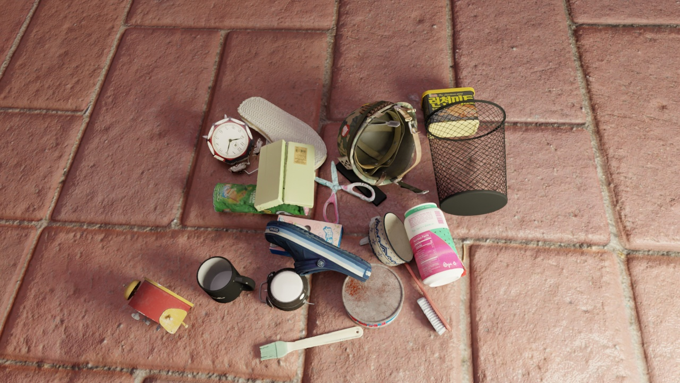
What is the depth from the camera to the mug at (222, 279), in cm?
104.5
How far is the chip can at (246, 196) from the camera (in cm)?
114.3
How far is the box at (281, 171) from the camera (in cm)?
111.3
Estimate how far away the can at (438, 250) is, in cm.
104.7
